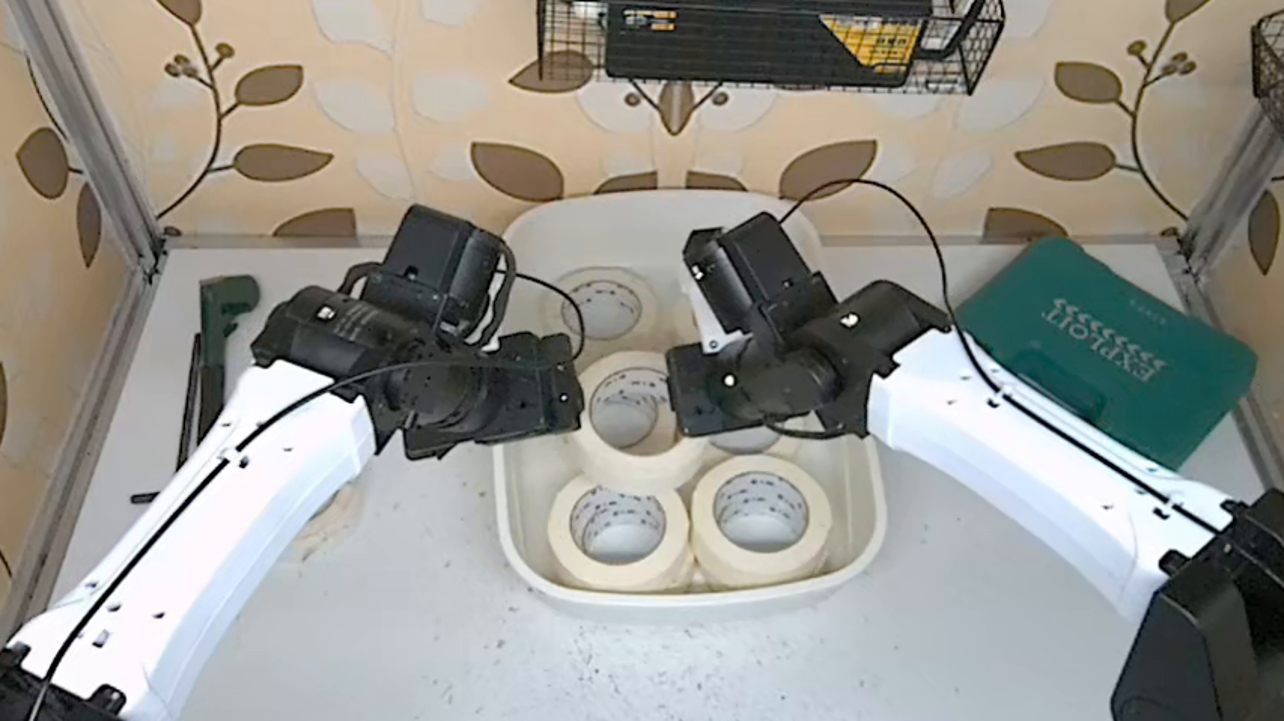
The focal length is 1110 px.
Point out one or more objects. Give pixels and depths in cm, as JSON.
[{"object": "black yellow box", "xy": [875, 11], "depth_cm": 84.7}]
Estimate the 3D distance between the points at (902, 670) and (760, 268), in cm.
43.3
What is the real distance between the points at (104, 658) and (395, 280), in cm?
25.4
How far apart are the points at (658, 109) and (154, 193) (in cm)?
56.9
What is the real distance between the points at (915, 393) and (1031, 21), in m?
0.622
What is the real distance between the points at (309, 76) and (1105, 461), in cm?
84.7
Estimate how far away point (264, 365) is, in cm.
54.3
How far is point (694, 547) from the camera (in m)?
0.934
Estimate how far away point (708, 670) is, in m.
0.920
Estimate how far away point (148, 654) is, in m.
0.445
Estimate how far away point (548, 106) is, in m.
1.130
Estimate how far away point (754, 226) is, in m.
0.686
